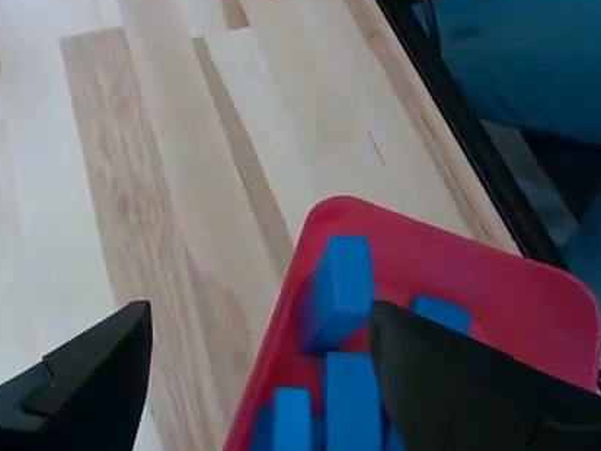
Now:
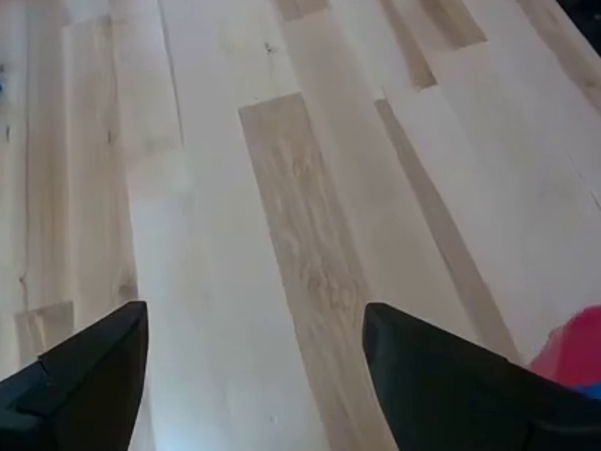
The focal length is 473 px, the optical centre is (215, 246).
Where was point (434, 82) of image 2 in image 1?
[246, 24]
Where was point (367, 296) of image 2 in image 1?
[172, 214]
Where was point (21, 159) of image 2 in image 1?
out of view
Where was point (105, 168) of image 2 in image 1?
out of view
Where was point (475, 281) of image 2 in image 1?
[267, 200]
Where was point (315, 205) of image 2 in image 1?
[128, 133]
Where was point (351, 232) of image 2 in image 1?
[161, 157]
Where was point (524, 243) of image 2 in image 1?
[310, 167]
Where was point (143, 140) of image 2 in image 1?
out of view
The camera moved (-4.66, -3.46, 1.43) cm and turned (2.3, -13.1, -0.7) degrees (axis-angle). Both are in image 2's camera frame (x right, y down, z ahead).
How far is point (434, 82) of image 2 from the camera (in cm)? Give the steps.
Same point in image 1: (246, 24)
Lens distortion: small
Without the rotation = (246, 24) rotated by (-2.3, 13.1, 0.7) degrees = (359, 39)
Parallax in x = 359 - 434 = -75 px
Pixels from centre = 359 - 215 = 144 px
Depth = (focal length * move right - pixels from centre * move ahead) / parallax = (473 * (-4.66) - 144 * 1.43) / (-75) = (-2204.18 - 205.92) / (-75) = -2410.1 / (-75) = 32.1 cm
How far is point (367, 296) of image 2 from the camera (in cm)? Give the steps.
Same point in image 1: (172, 214)
Lens distortion: small
Without the rotation = (172, 214) rotated by (-2.3, 13.1, 0.7) degrees = (281, 233)
Parallax in x = 281 - 367 = -86 px
Pixels from centre = 281 - 215 = 66 px
Depth = (focal length * move right - pixels from centre * move ahead) / parallax = (473 * (-4.66) - 66 * 1.43) / (-86) = (-2204.18 - 94.38) / (-86) = -2298.56 / (-86) = 26.7 cm
